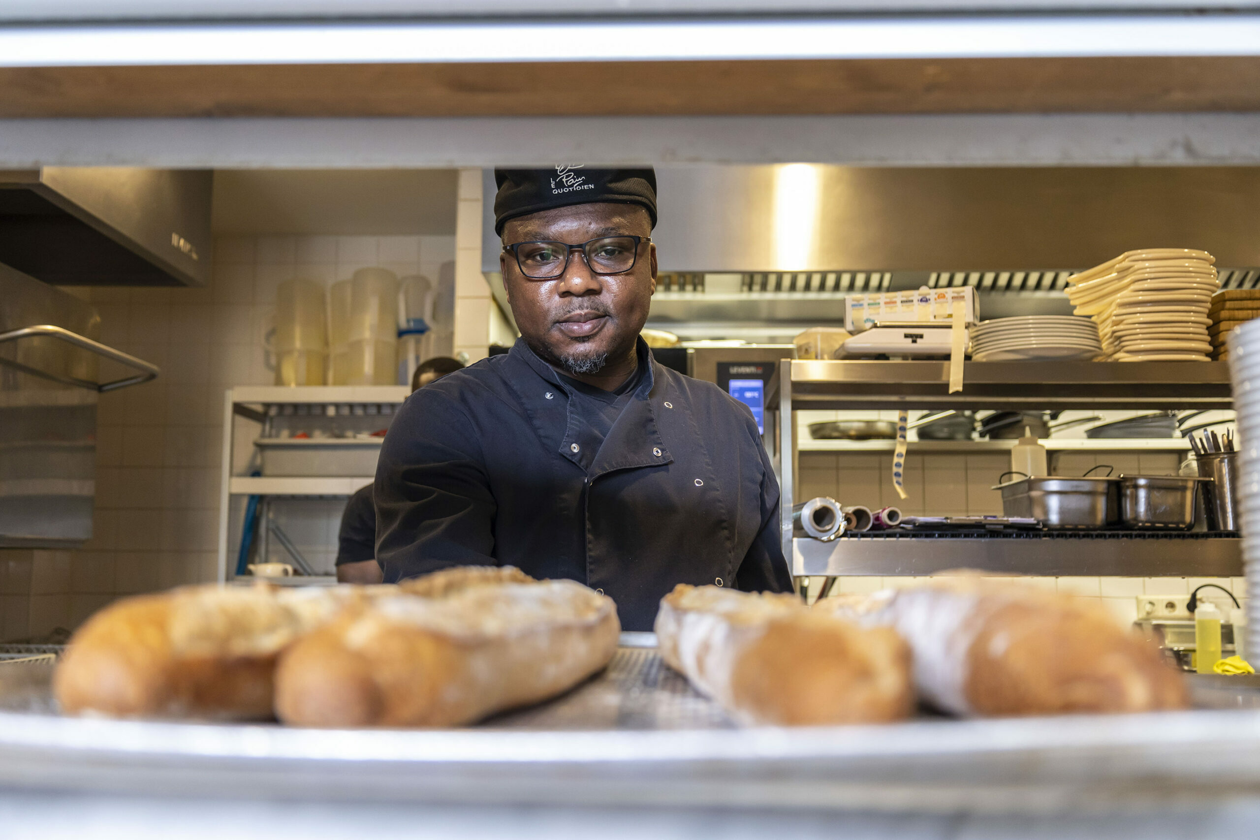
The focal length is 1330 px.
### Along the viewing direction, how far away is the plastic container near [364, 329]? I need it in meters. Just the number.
3.15

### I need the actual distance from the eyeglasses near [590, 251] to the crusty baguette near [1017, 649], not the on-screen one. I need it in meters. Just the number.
0.78

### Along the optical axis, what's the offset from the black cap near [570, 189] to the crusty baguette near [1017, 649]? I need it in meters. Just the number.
-0.64

